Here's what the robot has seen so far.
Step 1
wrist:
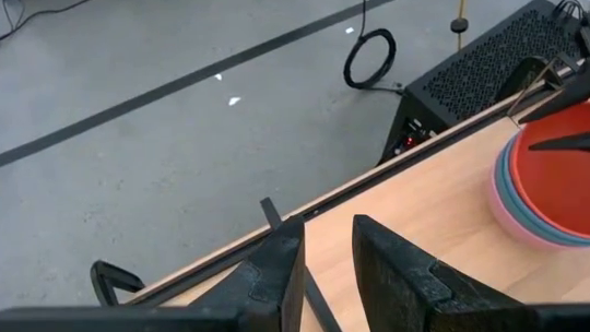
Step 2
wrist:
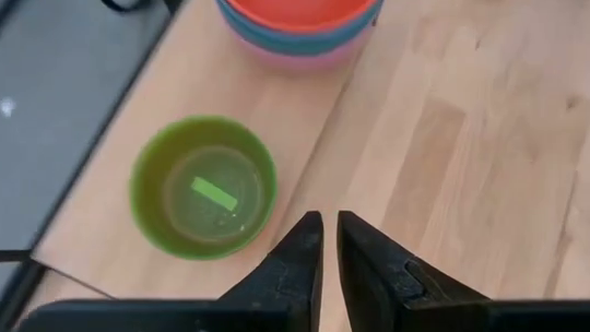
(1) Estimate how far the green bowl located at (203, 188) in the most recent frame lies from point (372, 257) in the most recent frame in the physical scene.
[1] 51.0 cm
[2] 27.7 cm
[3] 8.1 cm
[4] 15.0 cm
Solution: 2
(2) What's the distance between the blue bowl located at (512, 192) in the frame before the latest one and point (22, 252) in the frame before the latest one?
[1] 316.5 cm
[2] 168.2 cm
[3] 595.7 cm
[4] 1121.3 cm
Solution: 2
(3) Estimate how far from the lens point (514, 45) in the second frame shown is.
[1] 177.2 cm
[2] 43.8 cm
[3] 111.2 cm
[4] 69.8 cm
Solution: 2
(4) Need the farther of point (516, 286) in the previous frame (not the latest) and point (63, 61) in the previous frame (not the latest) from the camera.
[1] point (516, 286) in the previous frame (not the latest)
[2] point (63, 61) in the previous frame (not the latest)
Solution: 2
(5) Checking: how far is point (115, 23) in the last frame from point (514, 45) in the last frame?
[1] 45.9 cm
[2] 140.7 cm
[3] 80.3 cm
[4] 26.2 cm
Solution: 2
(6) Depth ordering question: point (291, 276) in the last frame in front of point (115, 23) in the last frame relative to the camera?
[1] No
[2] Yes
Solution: 2
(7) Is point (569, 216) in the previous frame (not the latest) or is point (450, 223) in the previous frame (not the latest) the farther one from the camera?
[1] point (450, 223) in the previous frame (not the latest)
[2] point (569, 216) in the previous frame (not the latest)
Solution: 1
